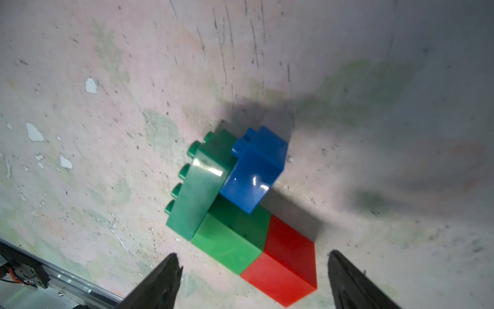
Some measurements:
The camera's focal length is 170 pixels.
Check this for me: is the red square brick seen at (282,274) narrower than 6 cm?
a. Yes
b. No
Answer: a. Yes
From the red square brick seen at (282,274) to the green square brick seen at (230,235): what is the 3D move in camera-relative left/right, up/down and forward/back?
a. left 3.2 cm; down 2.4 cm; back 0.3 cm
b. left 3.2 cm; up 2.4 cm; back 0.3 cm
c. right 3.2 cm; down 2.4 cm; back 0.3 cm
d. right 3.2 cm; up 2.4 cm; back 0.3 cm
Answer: b. left 3.2 cm; up 2.4 cm; back 0.3 cm
